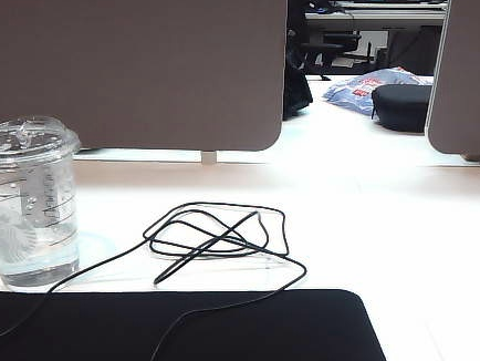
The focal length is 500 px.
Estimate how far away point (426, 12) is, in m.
2.808
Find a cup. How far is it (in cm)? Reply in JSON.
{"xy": [13, 165], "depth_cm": 36.6}
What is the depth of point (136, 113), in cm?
67.8
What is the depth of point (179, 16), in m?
0.626
